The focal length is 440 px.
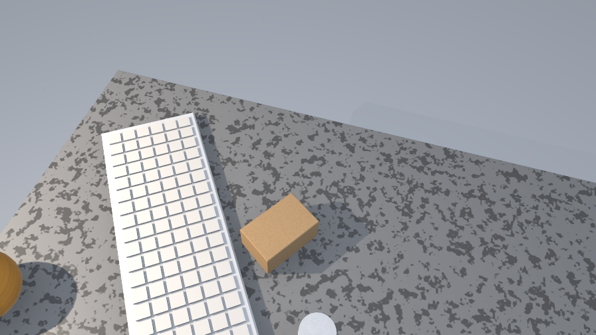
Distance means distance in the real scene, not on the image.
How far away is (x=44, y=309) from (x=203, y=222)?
19.6cm

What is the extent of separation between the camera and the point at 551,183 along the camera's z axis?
60.7cm

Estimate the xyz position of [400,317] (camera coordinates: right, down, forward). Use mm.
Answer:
(116, 171, 498)

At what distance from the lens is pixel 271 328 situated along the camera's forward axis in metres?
0.486

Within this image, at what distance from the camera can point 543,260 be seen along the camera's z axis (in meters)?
0.543

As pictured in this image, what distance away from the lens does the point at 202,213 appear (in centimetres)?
54.2

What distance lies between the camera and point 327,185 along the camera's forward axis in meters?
0.591

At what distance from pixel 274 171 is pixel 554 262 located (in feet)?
1.222

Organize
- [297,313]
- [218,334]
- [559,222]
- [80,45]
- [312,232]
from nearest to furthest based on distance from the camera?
[218,334] → [297,313] → [312,232] → [559,222] → [80,45]

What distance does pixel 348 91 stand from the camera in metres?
1.578

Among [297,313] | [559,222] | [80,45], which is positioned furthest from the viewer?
[80,45]

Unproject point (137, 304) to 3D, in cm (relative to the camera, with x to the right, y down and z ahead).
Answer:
(-17.6, 15.1, 48.1)

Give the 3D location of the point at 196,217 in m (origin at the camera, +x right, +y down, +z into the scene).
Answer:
(-0.125, 0.062, 0.538)

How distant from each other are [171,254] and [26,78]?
138.6 centimetres

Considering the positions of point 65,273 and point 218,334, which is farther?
point 65,273

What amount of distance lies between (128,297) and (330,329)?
255 mm

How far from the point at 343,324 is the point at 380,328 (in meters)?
0.042

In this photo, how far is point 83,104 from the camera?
1497mm

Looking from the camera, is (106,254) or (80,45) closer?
(106,254)

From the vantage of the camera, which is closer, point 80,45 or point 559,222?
point 559,222

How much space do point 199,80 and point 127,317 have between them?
47.90 inches

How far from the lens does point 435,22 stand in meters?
1.812

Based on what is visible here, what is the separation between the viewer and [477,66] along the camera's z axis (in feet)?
5.500
